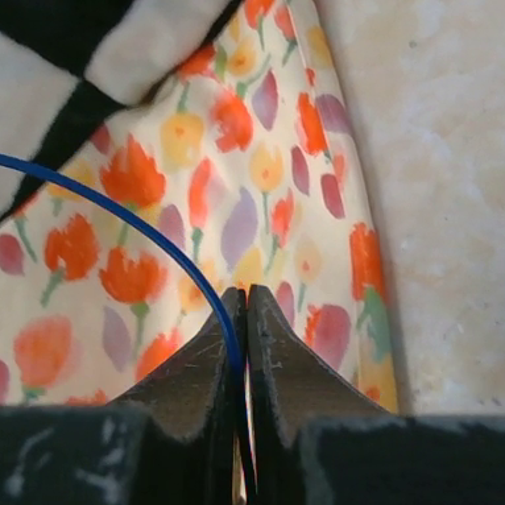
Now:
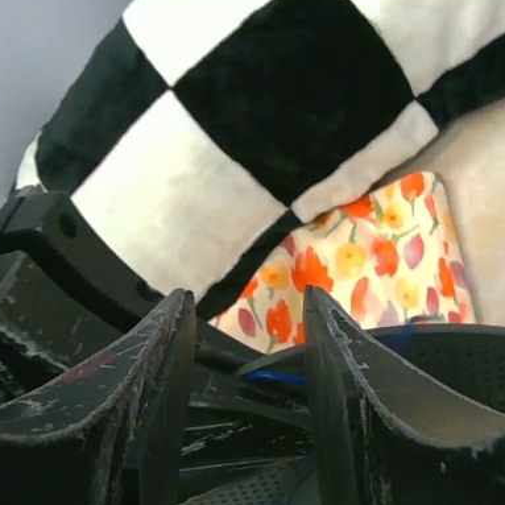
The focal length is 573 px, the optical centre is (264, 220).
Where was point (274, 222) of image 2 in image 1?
[64, 104]
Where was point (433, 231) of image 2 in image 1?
[288, 57]
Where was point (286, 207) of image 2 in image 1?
[76, 78]
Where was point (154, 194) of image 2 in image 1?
out of view
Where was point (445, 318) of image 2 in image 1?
[317, 191]
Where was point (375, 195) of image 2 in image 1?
[219, 41]
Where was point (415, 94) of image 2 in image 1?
out of view
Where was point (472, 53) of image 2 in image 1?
out of view
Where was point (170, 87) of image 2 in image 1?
out of view
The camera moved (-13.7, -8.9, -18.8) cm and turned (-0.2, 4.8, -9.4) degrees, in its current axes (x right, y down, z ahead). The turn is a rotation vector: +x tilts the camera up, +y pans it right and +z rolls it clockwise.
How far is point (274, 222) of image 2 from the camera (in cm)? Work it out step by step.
Match in image 1: (64, 104)
Lens distortion: small
Without the rotation = (64, 104) rotated by (0.2, -4.8, 9.4) degrees = (31, 62)
Shift in x = 31 - 274 = -243 px
Pixels from centre = 31 - 264 = -233 px
Depth = (focal length * move right - pixels from centre * move ahead) / shift = (573 * (-13.7) - (-233) * (-18.8)) / (-243) = (-7850.1 - 4380.4) / (-243) = -12230.5 / (-243) = 50.3 cm
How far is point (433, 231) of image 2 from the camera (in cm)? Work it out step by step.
Match in image 1: (288, 57)
Lens distortion: small
Without the rotation = (288, 57) rotated by (0.2, -4.8, 9.4) degrees = (267, 57)
Shift in y = 57 - 231 = -174 px
Pixels from centre = 57 - 220 = -163 px
Depth = (focal length * move down - pixels from centre * move ahead) / shift = (573 * (-8.9) - (-163) * (-18.8)) / (-174) = (-5099.7 - 3064.4) / (-174) = -8164.1 / (-174) = 46.9 cm
